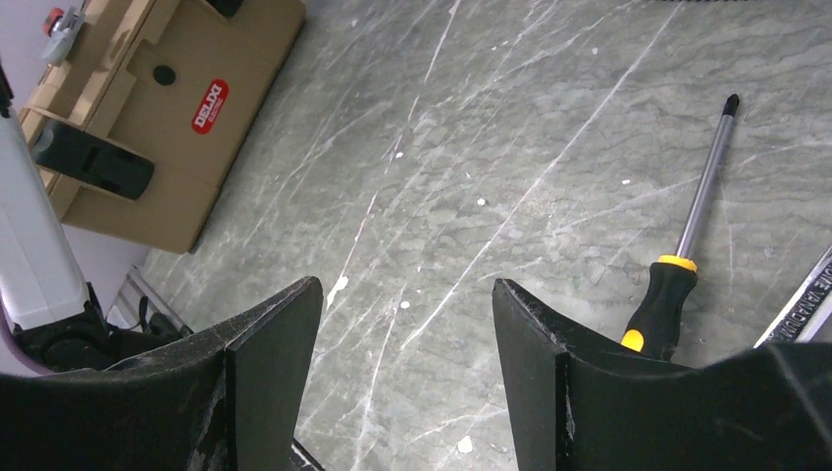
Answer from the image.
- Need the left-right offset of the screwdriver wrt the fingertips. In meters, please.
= 0.109 right
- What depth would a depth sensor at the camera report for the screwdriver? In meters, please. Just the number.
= 0.193
